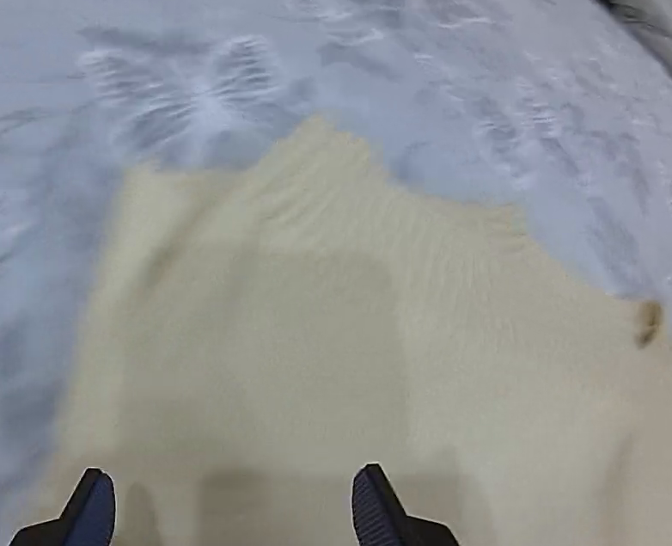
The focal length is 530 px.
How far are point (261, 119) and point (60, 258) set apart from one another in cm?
13.7

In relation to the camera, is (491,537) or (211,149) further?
(211,149)

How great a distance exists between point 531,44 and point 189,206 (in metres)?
0.476

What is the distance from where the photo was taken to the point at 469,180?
33.3 centimetres

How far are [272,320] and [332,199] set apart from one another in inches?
3.17

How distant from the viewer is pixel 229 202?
0.244 metres

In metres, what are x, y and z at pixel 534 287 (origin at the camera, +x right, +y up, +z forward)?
(0.122, -0.006, 0.309)

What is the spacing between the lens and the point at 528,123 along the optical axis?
41.5 centimetres

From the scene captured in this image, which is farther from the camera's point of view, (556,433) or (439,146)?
(439,146)

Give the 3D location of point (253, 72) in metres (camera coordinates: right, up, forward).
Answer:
(-0.046, 0.122, 0.303)

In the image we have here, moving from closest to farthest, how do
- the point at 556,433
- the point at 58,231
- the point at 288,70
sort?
the point at 58,231 → the point at 556,433 → the point at 288,70

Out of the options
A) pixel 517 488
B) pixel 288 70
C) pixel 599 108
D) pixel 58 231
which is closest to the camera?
pixel 58 231

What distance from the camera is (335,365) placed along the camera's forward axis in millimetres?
225

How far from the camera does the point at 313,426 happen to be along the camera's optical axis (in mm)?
207

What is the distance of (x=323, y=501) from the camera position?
0.632 ft

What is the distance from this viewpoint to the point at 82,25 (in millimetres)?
274

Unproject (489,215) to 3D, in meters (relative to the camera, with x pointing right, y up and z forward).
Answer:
(0.097, 0.037, 0.323)

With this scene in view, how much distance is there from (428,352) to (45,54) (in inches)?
10.28

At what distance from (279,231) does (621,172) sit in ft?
1.261

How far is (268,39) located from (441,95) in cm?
13.1

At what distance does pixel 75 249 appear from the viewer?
201 mm

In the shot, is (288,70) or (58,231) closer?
(58,231)

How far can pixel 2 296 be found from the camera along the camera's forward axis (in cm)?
17.8
